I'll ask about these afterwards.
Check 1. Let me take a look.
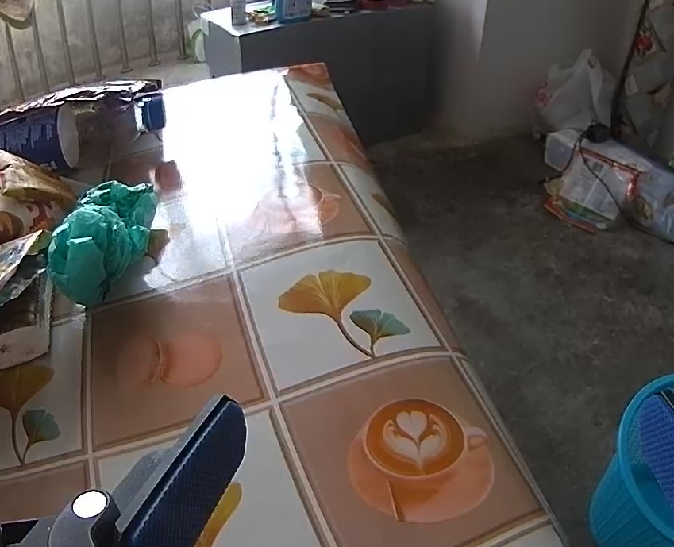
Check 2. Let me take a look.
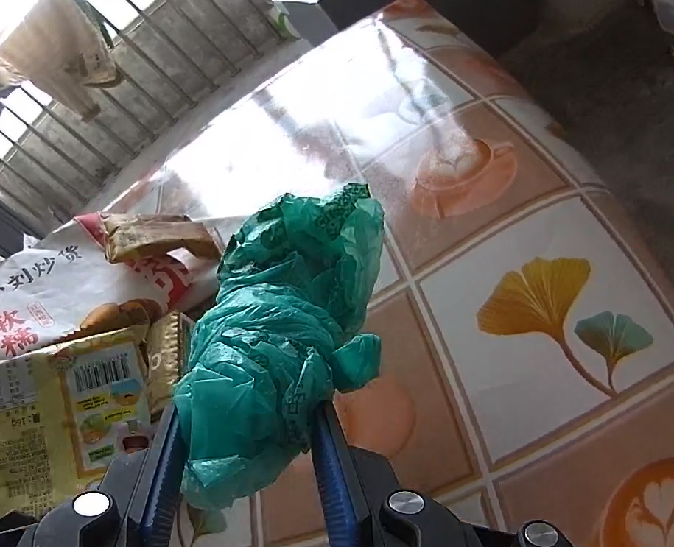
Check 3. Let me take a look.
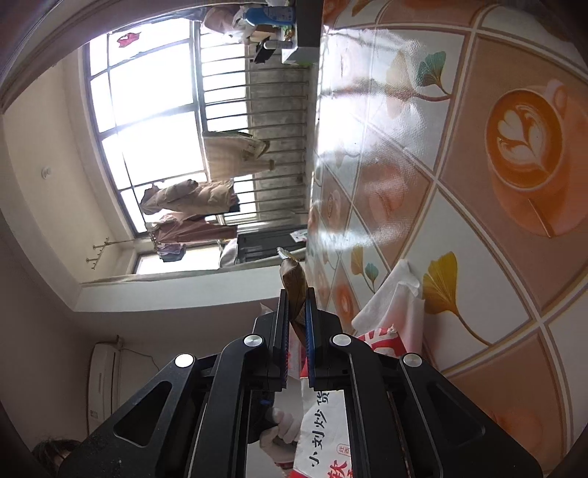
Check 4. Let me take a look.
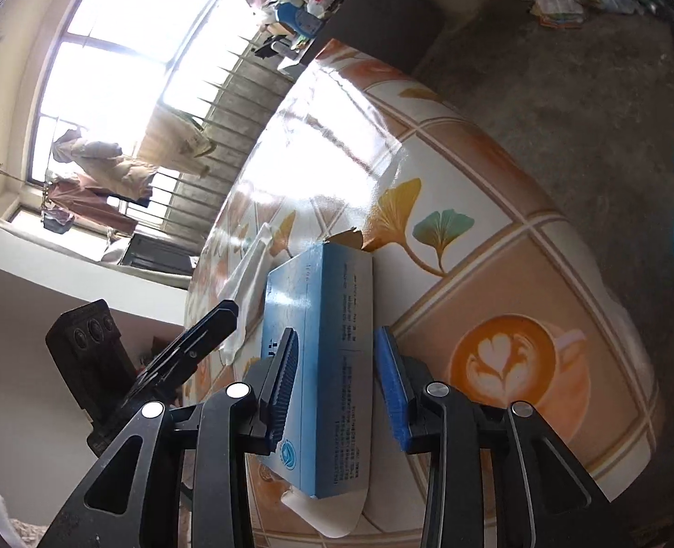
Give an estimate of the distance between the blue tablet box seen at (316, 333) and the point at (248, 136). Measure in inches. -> Approximately 96.4 in
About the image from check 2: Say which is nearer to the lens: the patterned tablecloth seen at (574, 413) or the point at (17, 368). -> The patterned tablecloth seen at (574, 413)
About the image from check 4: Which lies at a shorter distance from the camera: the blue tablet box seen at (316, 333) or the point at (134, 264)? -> The blue tablet box seen at (316, 333)
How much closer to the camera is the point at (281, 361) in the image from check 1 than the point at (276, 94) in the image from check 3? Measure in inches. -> 63.3 in
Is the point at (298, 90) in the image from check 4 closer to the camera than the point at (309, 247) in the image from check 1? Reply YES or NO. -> NO
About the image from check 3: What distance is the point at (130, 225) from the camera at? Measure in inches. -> Approximately 94.1 in
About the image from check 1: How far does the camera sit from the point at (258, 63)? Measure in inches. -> Approximately 41.7 in
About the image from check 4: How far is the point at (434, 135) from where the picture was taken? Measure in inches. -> Approximately 5.8 in
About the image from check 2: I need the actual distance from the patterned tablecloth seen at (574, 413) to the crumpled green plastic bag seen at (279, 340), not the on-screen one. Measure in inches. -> Approximately 4.1 in
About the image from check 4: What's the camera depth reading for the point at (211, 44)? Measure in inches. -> Approximately 57.5 in
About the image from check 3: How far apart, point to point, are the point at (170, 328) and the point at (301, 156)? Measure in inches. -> Approximately 82.2 in
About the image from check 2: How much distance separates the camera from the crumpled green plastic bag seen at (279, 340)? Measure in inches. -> Approximately 5.0 in
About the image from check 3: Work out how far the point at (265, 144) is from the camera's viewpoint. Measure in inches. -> Approximately 82.6 in
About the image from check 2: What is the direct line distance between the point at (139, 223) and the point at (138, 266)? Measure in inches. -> Approximately 1.2 in
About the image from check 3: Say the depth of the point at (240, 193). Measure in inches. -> Approximately 96.5 in
